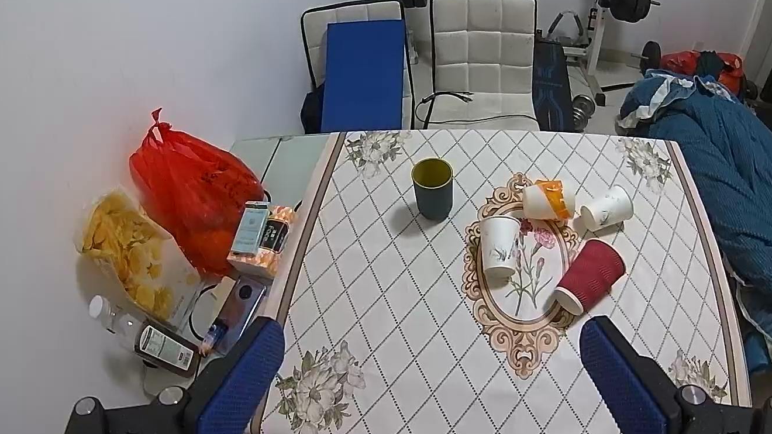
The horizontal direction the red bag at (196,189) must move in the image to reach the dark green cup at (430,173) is right.
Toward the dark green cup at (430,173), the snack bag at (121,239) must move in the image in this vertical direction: up.
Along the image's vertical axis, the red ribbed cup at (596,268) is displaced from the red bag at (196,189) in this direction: down.
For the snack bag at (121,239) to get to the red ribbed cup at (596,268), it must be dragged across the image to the right.
